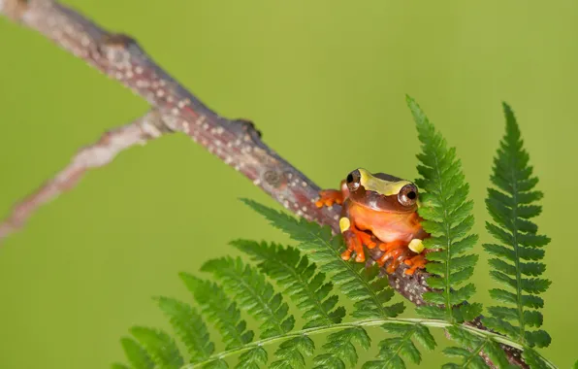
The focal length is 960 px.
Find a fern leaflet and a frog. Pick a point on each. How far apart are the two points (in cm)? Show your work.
Fern leaflet: at (515, 241), depth ≈ 13.2 cm
Frog: at (379, 218), depth ≈ 15.4 cm
Difference in the image plane ≈ 1.7 cm
Depth difference = 15.4 - 13.2 = 2.2 cm
Distance = sqrt(difference in the image plane^2 + depth difference^2) = sqrt(1.7^2 + 2.2^2) = 2.8 cm
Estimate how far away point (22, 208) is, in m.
0.159
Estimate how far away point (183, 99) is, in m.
0.158
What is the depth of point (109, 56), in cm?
15.5
